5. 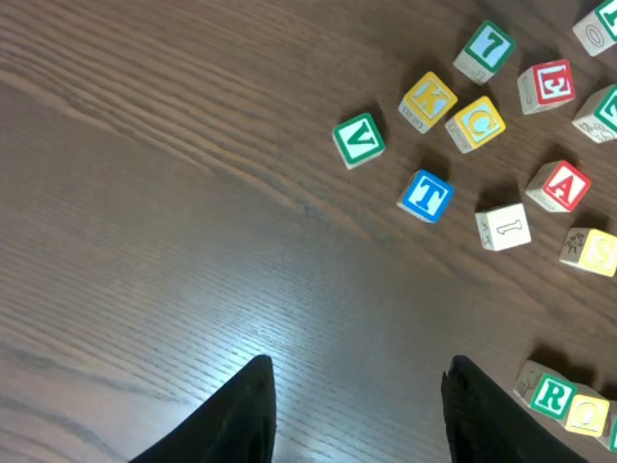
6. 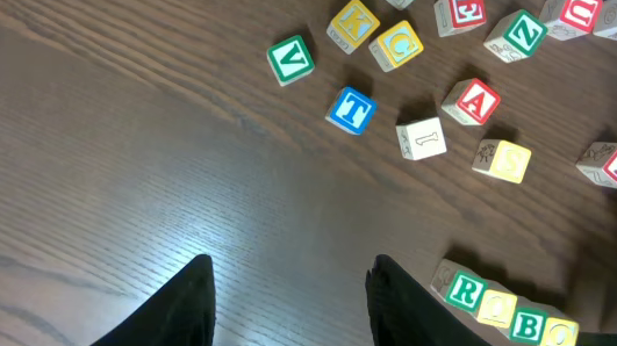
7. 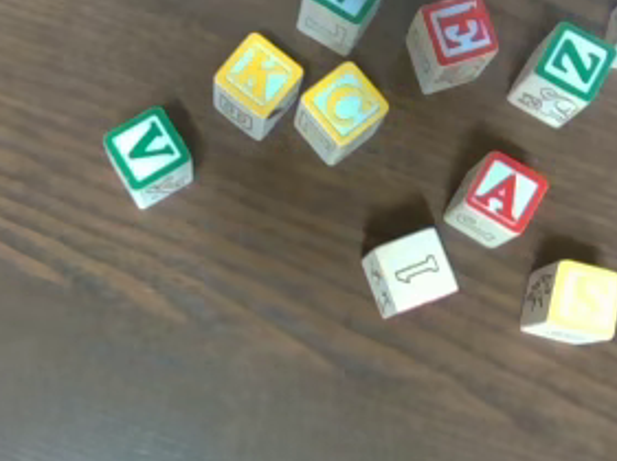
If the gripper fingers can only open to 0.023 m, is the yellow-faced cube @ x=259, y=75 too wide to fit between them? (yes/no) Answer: yes
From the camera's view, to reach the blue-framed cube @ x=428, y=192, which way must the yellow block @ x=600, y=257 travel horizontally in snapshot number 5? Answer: left
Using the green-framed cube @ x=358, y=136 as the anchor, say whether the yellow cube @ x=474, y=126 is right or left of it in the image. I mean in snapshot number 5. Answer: right
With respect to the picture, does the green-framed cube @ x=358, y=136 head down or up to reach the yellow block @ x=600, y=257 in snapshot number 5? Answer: down
